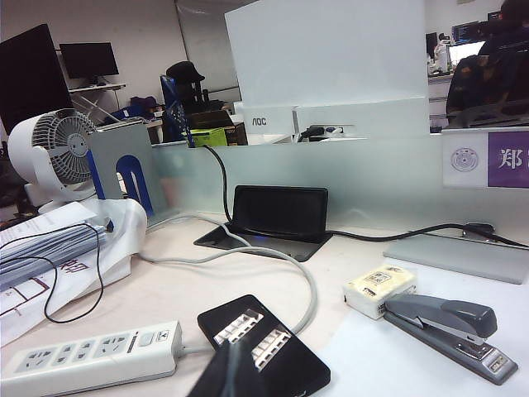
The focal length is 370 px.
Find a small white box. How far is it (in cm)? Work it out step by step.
Location: (368, 291)
Opposite edges: (351, 306), (414, 274)
Apparent span = sqrt((414 - 351)^2 + (306 - 274)^2) = 71 px
Real span ≈ 8.9 cm
Distance = focal length * real span / apparent span = 370 * 8.9 / 71 = 46.4 cm
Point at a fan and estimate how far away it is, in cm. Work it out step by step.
Location: (48, 144)
Opposite edges: (48, 112), (59, 201)
Apparent span = sqrt((59 - 48)^2 + (201 - 112)^2) = 90 px
Real span ≈ 23.5 cm
Distance = focal length * real span / apparent span = 370 * 23.5 / 90 = 96.6 cm
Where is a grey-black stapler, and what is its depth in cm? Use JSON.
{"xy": [455, 327], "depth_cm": 36.2}
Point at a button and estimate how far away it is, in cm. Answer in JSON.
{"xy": [145, 339], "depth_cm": 43.1}
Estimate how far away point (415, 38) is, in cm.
66.3
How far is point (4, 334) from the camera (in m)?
0.54
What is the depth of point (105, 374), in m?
0.41
